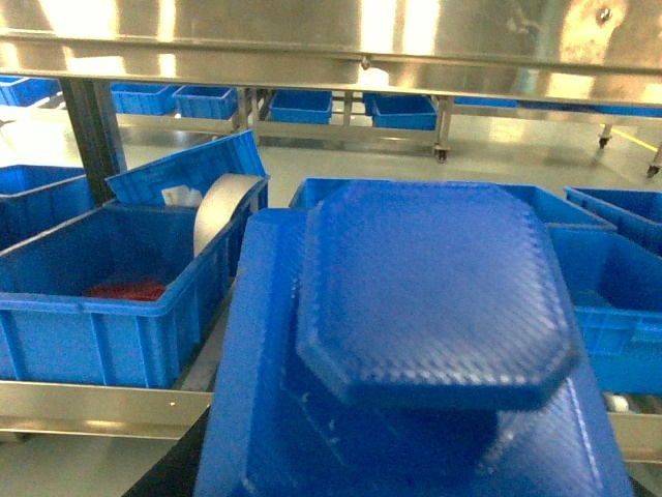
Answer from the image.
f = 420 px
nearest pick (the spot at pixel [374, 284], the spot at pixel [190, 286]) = The spot at pixel [374, 284]
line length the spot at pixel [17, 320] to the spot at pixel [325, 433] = 681 mm
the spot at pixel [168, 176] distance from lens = 1018 mm
